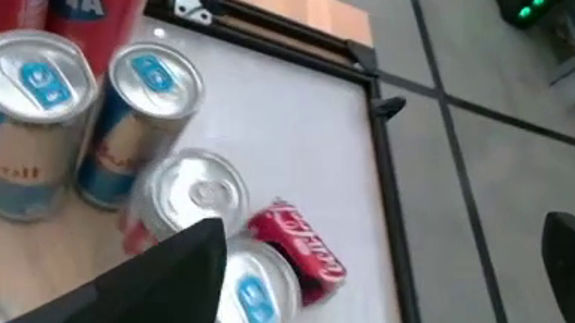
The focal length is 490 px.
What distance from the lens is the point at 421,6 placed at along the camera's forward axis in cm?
284.8

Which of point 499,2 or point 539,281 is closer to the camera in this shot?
point 539,281

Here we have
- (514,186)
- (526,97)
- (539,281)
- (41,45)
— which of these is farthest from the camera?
(526,97)

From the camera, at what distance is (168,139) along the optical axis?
0.935 feet

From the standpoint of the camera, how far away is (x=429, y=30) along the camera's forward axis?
2748mm

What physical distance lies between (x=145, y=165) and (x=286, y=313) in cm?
12.9

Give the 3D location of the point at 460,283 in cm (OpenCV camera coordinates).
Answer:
(70.4, 49.3, 189.8)

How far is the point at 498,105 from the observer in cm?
271.8

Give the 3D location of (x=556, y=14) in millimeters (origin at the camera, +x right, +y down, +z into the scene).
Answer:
(2078, -1138, 3539)

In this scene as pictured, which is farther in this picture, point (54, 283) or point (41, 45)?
point (54, 283)

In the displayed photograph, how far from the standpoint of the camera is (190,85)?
0.939ft

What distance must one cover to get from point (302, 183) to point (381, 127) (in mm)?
190

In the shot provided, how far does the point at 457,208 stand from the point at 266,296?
2028 millimetres

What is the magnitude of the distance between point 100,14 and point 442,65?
8.331ft

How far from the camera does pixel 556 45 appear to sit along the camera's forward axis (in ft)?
11.778

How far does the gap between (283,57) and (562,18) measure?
3653 millimetres

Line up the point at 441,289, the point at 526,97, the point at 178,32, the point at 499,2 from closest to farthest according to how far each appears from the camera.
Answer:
the point at 178,32
the point at 441,289
the point at 526,97
the point at 499,2

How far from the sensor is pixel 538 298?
2.074 m

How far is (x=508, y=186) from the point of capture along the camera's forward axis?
2.378 m

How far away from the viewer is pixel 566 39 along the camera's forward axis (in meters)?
3.597

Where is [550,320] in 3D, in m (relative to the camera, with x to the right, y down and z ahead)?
(1.171, 0.709, 2.040)

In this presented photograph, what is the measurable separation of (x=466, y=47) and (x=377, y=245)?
2.550m

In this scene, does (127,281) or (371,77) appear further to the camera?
(371,77)
